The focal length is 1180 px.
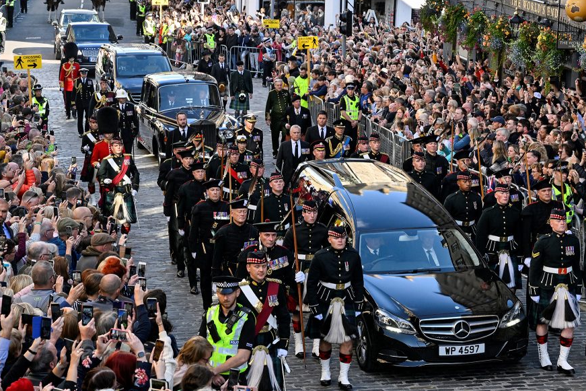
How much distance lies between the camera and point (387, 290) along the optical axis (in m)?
12.3

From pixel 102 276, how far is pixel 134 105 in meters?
15.4

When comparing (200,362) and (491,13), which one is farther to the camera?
(491,13)

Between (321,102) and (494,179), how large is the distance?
1071 centimetres

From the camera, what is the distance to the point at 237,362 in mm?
9296

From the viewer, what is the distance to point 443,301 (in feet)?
39.6

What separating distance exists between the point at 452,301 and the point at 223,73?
2113cm

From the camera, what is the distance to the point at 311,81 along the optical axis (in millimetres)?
29992

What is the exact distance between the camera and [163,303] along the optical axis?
9.74 metres

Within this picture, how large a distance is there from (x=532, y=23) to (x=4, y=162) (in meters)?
13.4

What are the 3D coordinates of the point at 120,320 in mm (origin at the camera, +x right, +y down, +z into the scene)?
(-1277, 923, 8781)

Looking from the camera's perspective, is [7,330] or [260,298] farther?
[260,298]

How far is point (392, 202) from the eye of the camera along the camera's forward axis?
45.2 ft

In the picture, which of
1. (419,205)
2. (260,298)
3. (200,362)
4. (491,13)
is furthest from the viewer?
(491,13)

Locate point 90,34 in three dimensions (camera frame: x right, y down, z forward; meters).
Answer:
(-7.32, -5.81, 42.79)

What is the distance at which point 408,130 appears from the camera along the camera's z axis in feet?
68.7

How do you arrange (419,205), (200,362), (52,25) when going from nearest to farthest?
(200,362), (419,205), (52,25)

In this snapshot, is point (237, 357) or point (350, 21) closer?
point (237, 357)

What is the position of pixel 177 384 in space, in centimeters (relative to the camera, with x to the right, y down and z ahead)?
(-81, 134, 838)

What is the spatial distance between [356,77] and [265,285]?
18079mm

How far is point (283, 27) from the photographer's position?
139 ft

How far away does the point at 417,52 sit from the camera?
32241 mm

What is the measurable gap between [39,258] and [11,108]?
11830 mm
